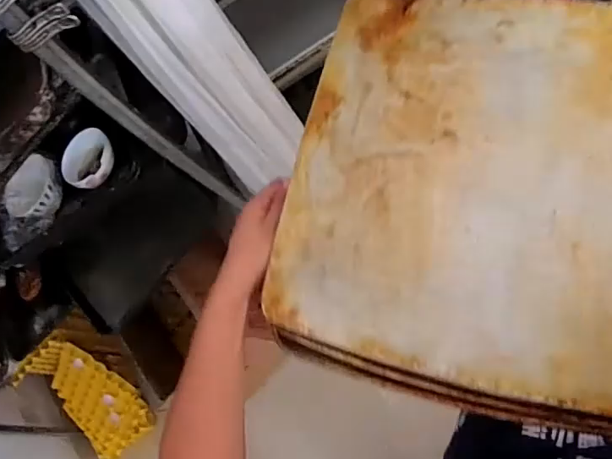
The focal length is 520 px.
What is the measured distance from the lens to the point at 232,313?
52.9 cm

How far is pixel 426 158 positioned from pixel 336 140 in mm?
98

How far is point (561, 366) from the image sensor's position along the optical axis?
15.14 inches

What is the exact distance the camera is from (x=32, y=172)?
0.915m

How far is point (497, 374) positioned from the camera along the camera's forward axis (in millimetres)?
414

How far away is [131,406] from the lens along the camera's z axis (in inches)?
62.41

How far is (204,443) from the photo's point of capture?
0.459 metres

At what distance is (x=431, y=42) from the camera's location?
0.480 m

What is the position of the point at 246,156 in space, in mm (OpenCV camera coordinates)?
(-107, -127, 922)

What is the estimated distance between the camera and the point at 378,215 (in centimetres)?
48.6

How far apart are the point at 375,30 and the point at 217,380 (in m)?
0.390

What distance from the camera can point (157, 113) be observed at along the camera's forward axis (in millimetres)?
965

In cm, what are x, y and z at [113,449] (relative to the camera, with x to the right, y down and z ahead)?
(-71.8, 78.7, 166.0)

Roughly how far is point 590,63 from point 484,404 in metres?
0.333

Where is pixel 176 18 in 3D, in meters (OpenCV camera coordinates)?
(-0.183, -0.269, 0.642)
